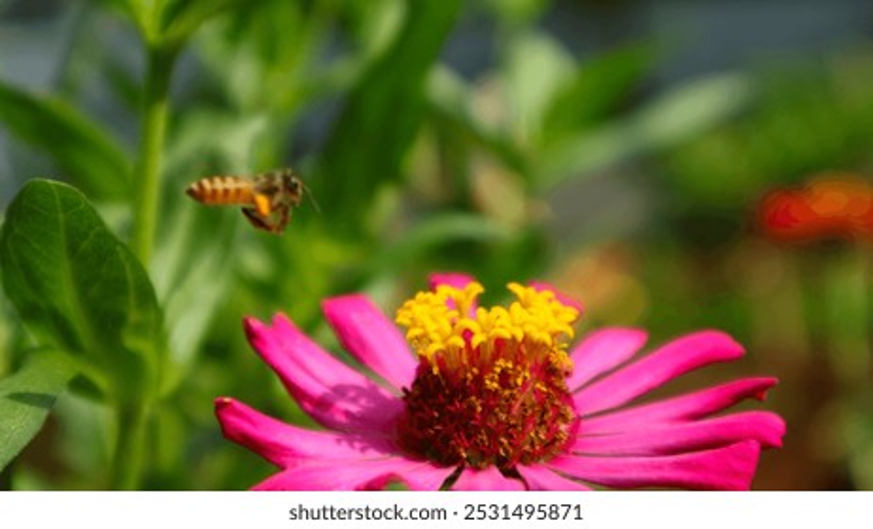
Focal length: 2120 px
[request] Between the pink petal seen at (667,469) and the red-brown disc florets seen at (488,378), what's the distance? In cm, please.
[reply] Close to 2.9 cm.
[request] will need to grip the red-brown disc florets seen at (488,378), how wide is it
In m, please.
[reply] Probably around 0.019 m.
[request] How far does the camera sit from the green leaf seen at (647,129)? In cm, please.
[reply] I'd say 35.9 cm.
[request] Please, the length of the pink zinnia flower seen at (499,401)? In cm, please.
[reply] I make the pink zinnia flower seen at (499,401) about 5.7 cm.
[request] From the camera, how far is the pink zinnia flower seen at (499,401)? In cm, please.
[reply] 21.8 cm, roughly.
